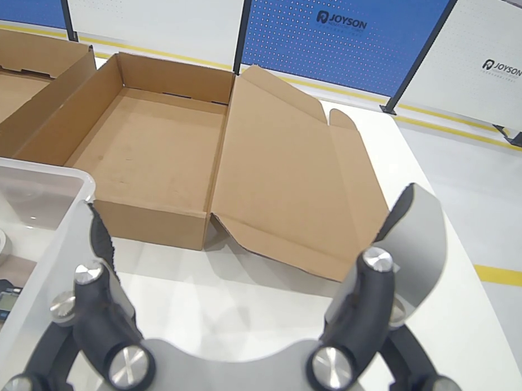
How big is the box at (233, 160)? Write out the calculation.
Actual span ≈ 48.4 cm
Edge pixels: (44, 123), (380, 189)
Apparent span = sqrt((380 - 44)^2 + (189 - 123)^2) = 342 px
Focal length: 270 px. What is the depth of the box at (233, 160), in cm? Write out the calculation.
Distance from the camera = focal length * actual span / apparent span = 270 * 48.4 / 342 = 38.2 cm
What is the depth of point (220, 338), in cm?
25.1
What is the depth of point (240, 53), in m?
2.260
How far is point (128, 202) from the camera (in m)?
0.262
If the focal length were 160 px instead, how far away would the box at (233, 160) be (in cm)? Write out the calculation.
Distance from the camera = focal length * actual span / apparent span = 160 * 48.4 / 342 = 22.6 cm
